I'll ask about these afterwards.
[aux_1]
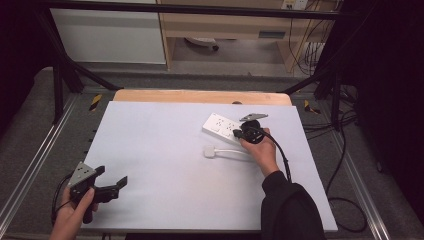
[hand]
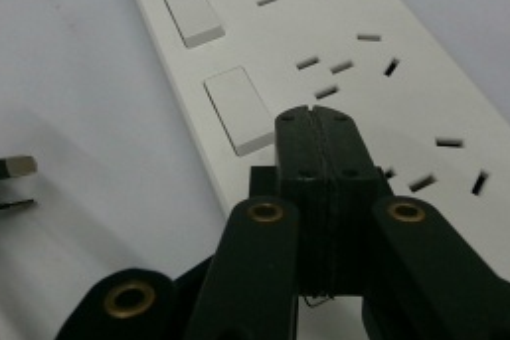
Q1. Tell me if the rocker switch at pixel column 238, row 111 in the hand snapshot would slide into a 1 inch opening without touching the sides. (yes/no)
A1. Yes

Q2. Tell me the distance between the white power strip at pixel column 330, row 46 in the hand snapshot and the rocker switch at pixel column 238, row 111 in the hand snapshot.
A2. 1.5 inches

